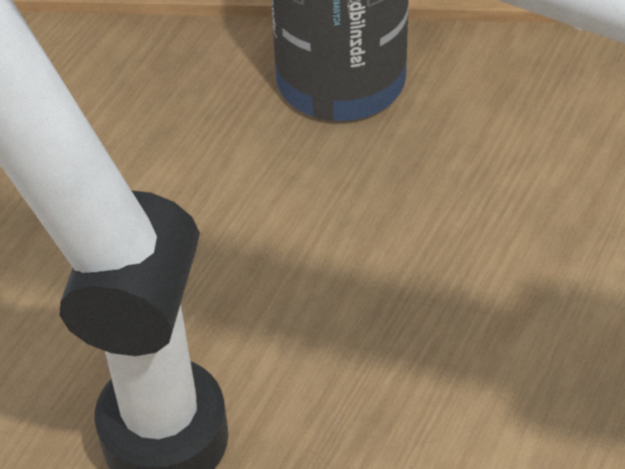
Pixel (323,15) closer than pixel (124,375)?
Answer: no
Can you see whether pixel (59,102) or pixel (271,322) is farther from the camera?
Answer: pixel (271,322)
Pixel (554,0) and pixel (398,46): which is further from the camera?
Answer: pixel (398,46)
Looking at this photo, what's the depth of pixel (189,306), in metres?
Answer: 0.817
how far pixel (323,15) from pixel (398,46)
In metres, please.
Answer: 0.066
